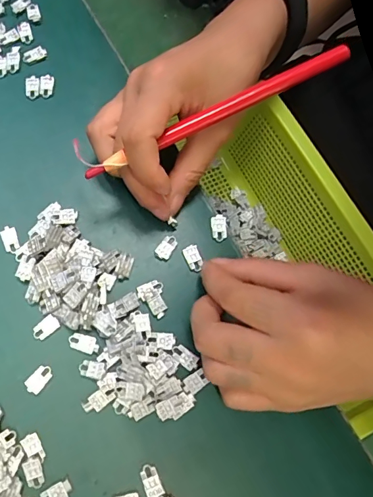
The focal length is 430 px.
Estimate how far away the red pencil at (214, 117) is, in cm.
21.7
